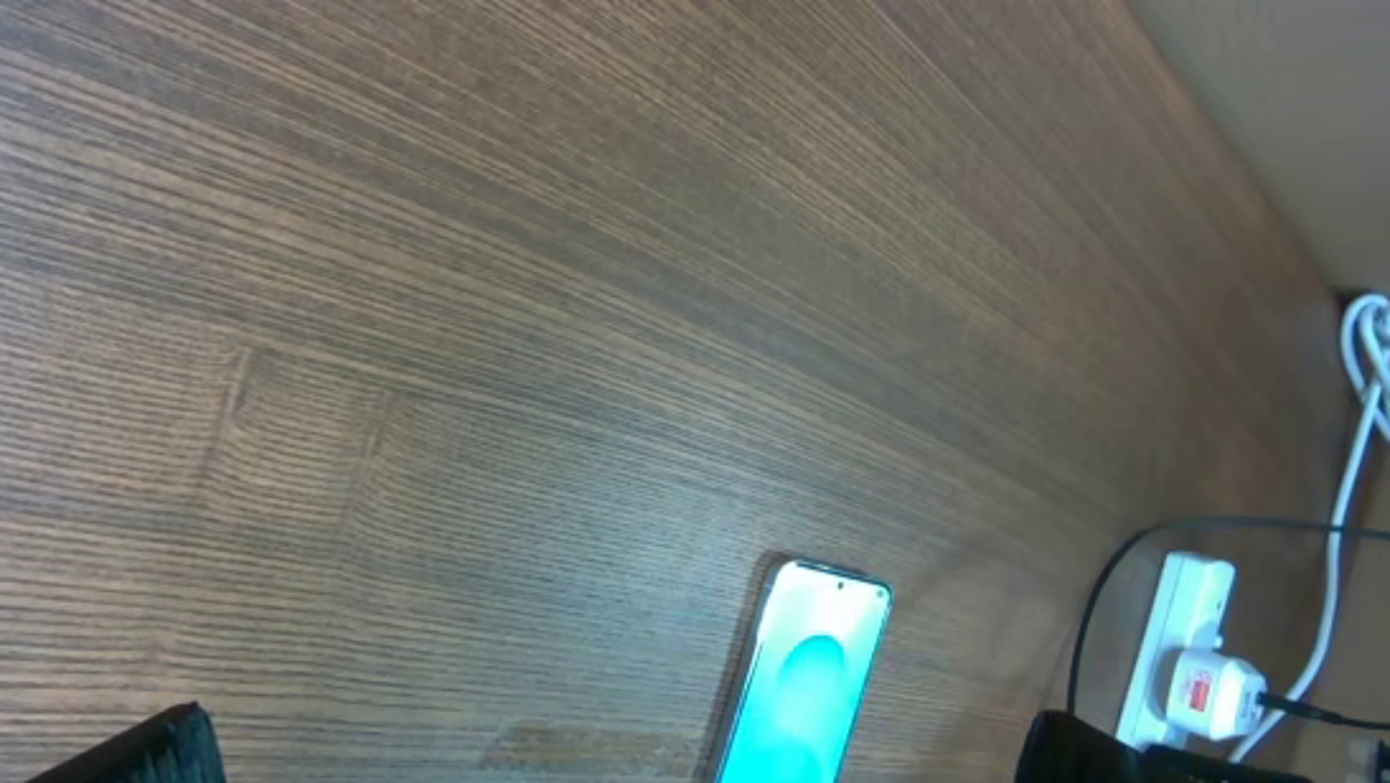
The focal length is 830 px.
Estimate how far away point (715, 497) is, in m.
0.294
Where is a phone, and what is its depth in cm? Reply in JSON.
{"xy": [824, 606], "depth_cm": 32.4}
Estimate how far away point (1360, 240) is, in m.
0.533
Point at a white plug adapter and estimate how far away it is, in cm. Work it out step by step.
Position in the image: (1215, 690)
Opposite edges: (1203, 736), (1229, 657)
Apparent size = sqrt((1229 - 1203)^2 + (736 - 657)^2) = 83 px
Actual size ≈ 5.0 cm
Depth = focal length * actual size / apparent size = 830 * 5.0 / 83 = 50.0 cm
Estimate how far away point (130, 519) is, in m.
0.193
